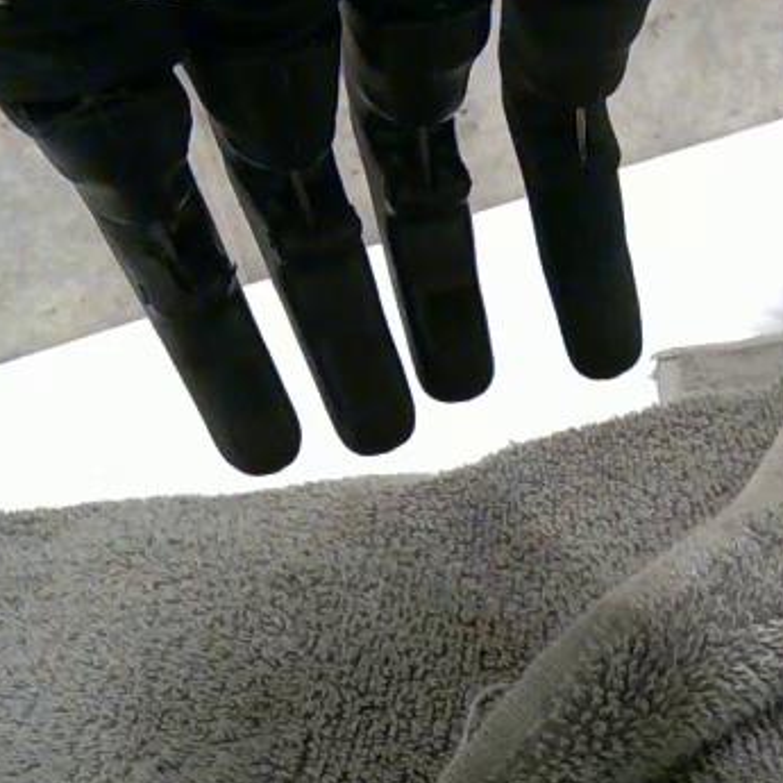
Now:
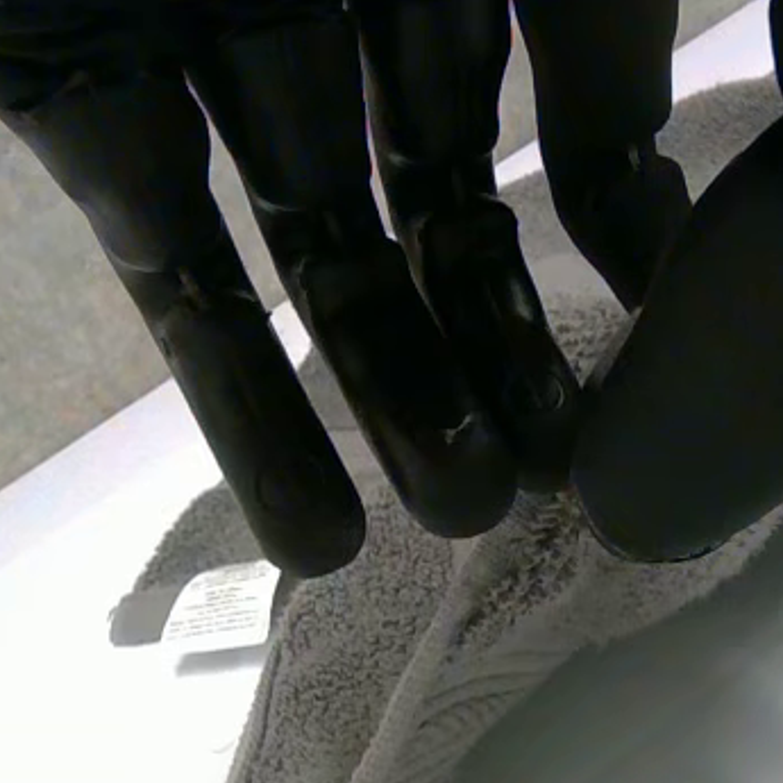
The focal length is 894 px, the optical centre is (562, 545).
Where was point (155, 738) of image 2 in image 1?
out of view
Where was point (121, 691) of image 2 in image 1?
out of view
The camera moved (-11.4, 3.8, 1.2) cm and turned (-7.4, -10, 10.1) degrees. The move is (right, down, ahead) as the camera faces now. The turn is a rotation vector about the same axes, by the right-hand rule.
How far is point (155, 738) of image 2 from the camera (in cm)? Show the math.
Match in image 1: out of view, so can't triangulate
Depth ~ 27.8 cm
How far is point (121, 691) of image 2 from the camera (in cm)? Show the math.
Match in image 1: out of view, so can't triangulate
Depth ~ 31.2 cm
